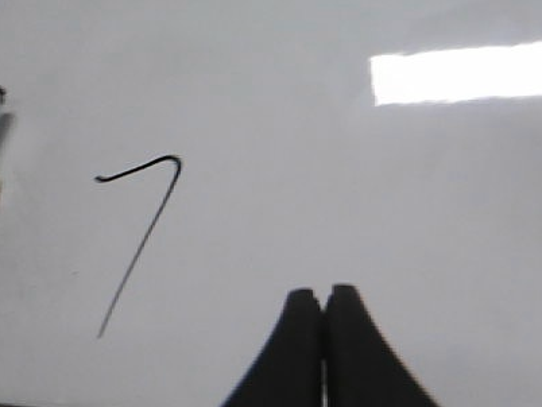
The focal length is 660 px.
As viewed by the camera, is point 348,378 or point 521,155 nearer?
point 348,378

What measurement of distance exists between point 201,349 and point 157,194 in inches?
3.58

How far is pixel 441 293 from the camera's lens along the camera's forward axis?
0.312 meters

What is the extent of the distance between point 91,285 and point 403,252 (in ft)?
0.562

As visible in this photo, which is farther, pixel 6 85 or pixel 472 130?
pixel 6 85

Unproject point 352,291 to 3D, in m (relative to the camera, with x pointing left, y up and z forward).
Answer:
(-0.013, -0.014, 0.108)

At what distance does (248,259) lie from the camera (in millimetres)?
348

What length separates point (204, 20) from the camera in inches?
16.04

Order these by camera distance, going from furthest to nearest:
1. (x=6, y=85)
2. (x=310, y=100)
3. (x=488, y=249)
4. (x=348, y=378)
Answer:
(x=6, y=85) > (x=310, y=100) > (x=488, y=249) > (x=348, y=378)

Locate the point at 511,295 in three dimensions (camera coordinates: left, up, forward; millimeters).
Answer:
(-111, -43, 301)

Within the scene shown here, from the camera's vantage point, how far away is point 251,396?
0.081 meters

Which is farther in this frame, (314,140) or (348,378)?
(314,140)

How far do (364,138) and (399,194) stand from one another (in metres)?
0.038

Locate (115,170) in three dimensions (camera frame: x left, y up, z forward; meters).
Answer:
(0.090, 0.020, 0.392)

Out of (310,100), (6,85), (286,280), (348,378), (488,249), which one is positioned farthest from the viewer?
(6,85)

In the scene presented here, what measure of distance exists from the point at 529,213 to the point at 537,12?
11.2cm

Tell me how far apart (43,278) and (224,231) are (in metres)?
0.107

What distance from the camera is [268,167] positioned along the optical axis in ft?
1.186

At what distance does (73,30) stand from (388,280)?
0.267 metres

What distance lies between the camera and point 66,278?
0.379 metres

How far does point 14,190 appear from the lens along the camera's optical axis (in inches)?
16.17

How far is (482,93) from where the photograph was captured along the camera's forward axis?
33.5 cm

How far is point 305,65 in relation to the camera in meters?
0.374
